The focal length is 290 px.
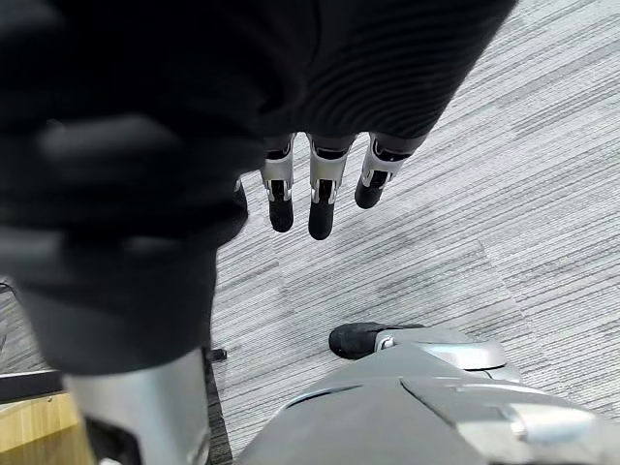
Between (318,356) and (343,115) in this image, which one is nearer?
(343,115)

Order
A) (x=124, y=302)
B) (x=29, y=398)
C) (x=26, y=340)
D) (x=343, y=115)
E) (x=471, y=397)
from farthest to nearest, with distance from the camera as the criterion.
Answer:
(x=26, y=340), (x=29, y=398), (x=471, y=397), (x=343, y=115), (x=124, y=302)

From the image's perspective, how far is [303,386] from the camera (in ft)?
1.87

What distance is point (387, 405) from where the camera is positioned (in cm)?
10.8

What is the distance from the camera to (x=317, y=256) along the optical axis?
61.3 centimetres

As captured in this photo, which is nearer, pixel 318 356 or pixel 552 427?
pixel 552 427

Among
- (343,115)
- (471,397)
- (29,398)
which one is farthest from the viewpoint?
(29,398)

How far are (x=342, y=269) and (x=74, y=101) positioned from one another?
56.7 cm

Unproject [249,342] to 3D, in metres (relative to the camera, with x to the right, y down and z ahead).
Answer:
(-0.112, 0.209, 0.627)

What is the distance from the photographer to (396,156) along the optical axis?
0.409ft

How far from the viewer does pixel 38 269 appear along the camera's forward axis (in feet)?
0.15

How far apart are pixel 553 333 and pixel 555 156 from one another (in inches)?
11.69

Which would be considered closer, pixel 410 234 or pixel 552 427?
pixel 552 427

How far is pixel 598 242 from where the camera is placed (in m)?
0.45

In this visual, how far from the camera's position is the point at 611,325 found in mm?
427

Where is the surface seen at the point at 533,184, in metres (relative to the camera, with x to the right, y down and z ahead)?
(0.400, -0.105, 0.501)

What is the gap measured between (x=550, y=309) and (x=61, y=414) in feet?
2.35

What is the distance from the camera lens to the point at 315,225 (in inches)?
7.32

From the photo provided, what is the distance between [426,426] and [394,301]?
47.4cm

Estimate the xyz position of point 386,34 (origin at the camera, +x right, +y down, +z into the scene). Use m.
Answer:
(0.015, -0.037, 0.051)

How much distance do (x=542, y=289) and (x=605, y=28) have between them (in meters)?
0.50

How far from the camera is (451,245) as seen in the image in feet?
1.73

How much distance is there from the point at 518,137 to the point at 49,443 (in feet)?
2.79
